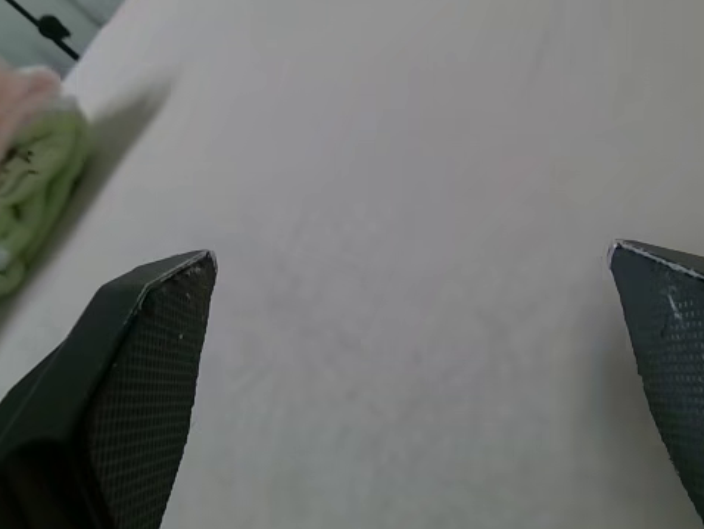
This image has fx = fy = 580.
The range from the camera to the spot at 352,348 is 167 millimeters.
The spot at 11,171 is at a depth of 388 millimeters.
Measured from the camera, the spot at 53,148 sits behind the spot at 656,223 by 271 millimeters.
